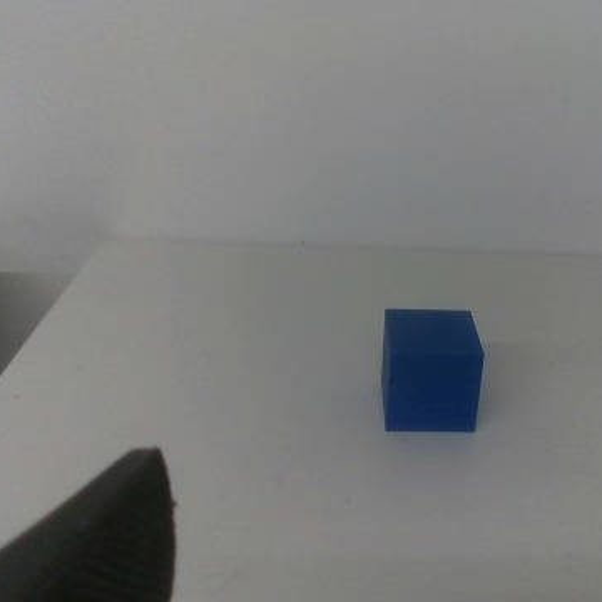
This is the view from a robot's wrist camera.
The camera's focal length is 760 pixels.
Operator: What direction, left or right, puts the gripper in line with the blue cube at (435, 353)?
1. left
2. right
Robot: 2
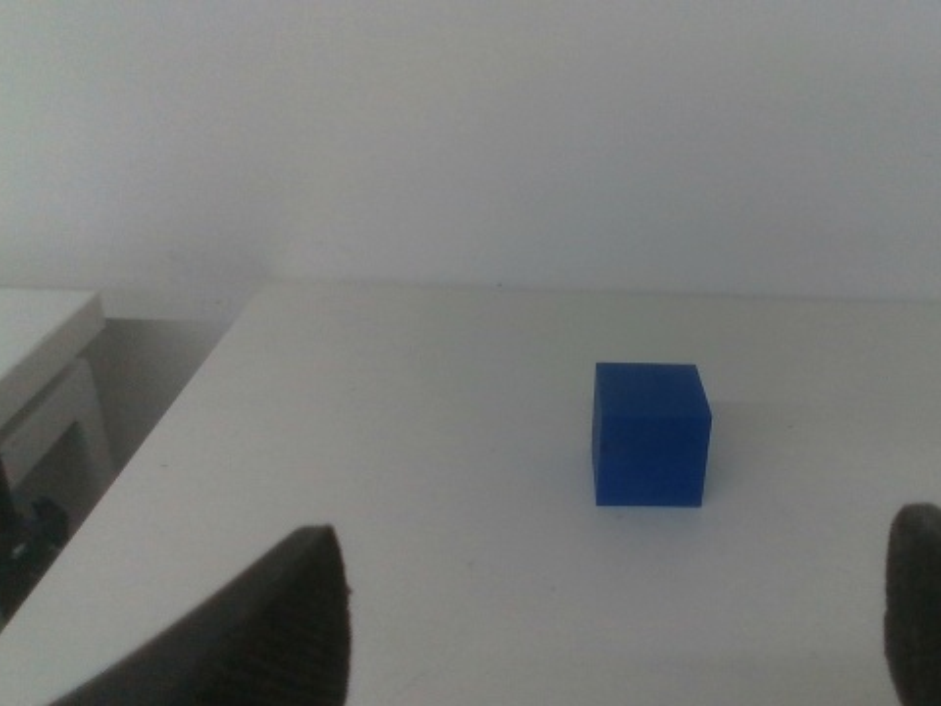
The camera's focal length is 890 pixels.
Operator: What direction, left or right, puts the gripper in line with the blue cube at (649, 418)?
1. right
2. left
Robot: 1
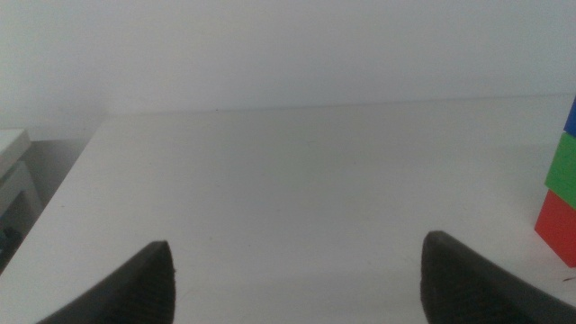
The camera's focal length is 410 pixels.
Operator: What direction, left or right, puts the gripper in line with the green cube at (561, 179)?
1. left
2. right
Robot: 2
